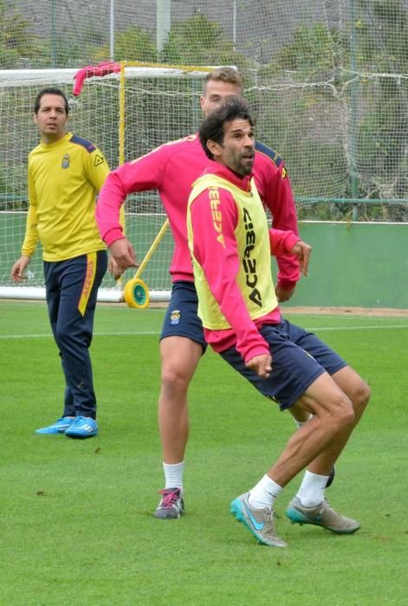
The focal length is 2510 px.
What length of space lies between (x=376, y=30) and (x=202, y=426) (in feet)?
78.4

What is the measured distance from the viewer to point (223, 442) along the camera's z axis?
53.4 feet

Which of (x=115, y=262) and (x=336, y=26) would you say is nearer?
(x=115, y=262)

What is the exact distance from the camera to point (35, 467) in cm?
1456

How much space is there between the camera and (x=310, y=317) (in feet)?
119

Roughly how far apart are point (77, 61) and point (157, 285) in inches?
234

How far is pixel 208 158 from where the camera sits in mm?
12078

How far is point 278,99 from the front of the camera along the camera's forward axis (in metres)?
41.1

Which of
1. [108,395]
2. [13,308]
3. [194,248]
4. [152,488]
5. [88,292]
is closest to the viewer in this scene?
[194,248]

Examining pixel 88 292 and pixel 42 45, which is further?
pixel 42 45

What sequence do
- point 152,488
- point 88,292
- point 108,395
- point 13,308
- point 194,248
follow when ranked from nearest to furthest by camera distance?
point 194,248 → point 152,488 → point 88,292 → point 108,395 → point 13,308

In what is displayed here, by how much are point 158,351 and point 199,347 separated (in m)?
13.6

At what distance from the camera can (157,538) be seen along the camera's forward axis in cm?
1120

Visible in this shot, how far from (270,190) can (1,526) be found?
255 centimetres

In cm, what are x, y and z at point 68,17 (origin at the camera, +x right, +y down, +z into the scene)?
(-242, -508, 4469)

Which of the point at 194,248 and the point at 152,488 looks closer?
the point at 194,248

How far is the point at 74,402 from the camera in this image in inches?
670

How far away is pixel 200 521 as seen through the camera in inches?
472

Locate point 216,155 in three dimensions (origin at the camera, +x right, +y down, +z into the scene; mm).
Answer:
(54, -661, 11250)

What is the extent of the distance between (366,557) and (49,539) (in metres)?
1.46

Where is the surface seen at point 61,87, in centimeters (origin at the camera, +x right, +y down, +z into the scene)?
(-226, -342, 3972)

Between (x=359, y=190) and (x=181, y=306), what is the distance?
28.8 m

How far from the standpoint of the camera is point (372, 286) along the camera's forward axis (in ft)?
130
